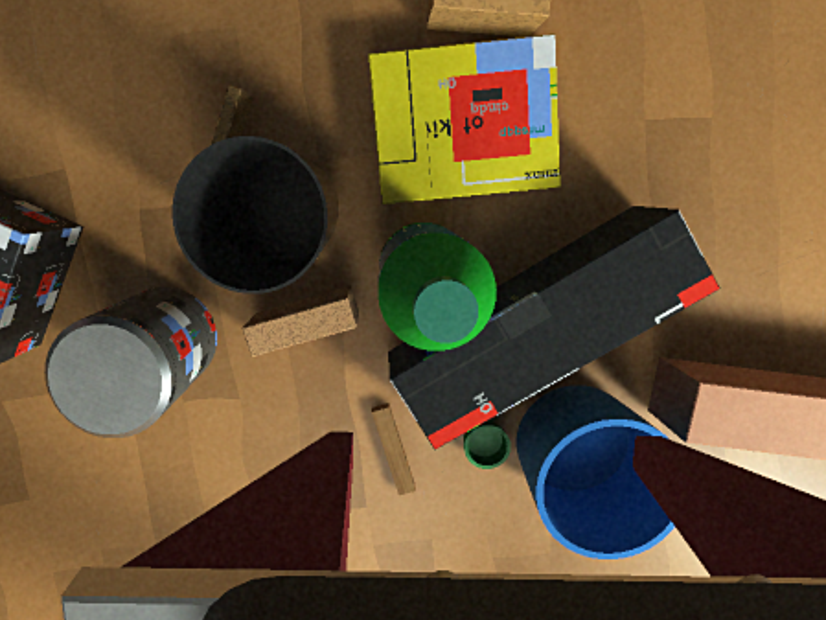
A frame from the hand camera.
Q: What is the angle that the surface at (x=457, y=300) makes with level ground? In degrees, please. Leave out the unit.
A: 0
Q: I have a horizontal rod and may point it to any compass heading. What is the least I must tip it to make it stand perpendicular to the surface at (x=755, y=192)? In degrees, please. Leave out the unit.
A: 90
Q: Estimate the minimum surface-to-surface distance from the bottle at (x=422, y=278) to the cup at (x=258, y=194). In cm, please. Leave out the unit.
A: 3.5
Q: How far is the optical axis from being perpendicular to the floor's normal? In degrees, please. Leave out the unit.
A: 78
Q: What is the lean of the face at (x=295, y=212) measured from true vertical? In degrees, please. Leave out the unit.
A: 90
